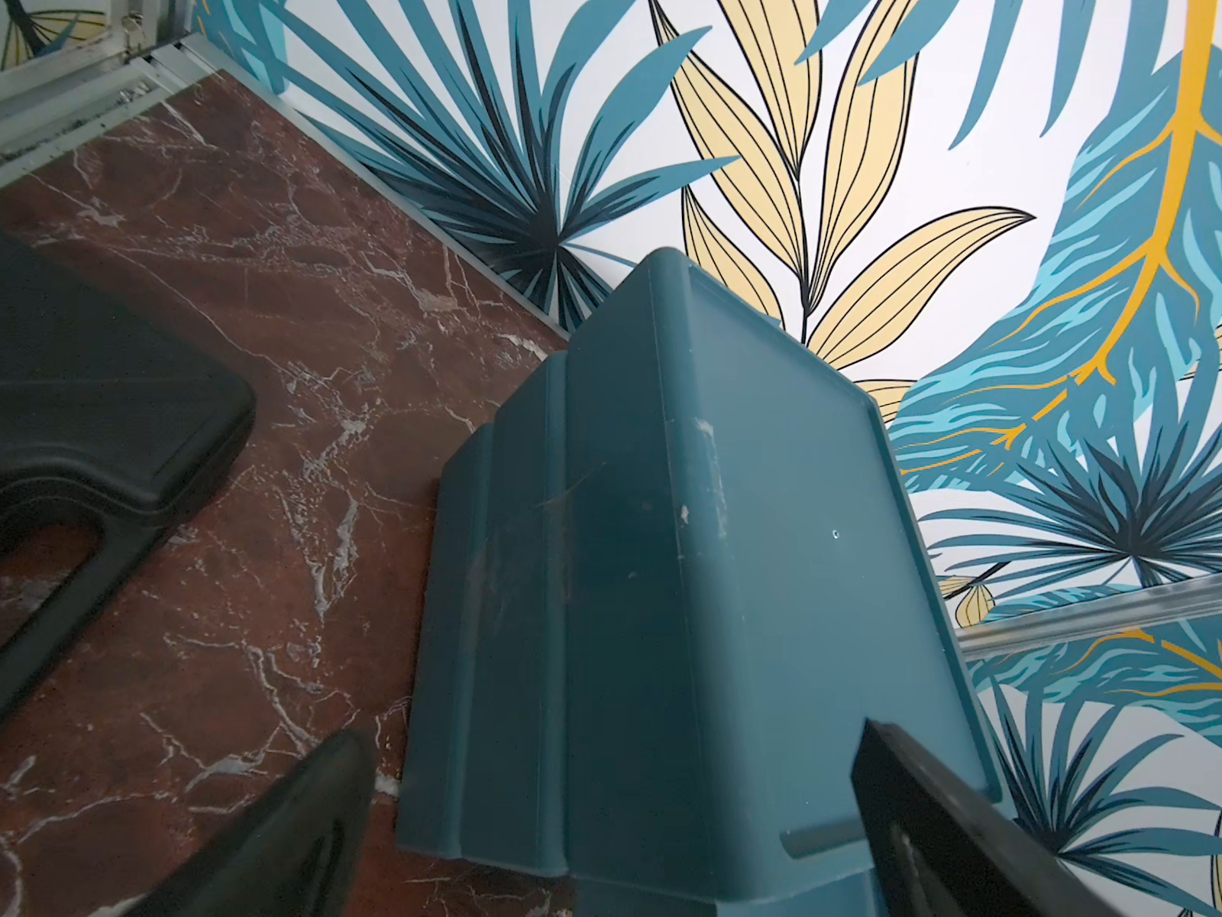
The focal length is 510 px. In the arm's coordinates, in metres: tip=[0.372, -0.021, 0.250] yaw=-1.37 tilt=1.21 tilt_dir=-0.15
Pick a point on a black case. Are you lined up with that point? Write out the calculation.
Black case: pixel (41, 380)
Going straight down, the gripper lands at: (278, 800)
Gap right in the picture: about -0.136 m
Gap up in the picture: about 0.119 m
Picture right, in the arm's axes = (cos(yaw), sin(yaw)) = (cos(-1.37), sin(-1.37)) = (0.199, -0.980)
Picture up, in the arm's axes = (-sin(yaw), cos(yaw)) = (0.980, 0.199)
Move = gap right * picture right + gap up * picture up = -0.136 * (0.199, -0.980) + 0.119 * (0.980, 0.199) = (0.090, 0.157) m
New position = tip + move = (0.372, -0.021) + (0.090, 0.157) = (0.462, 0.136) m
Distance to move = sqrt(0.090^2 + 0.157^2) = 0.181 m
Lined up (within 0.02 m)? 0.181 >= 0.02, so no
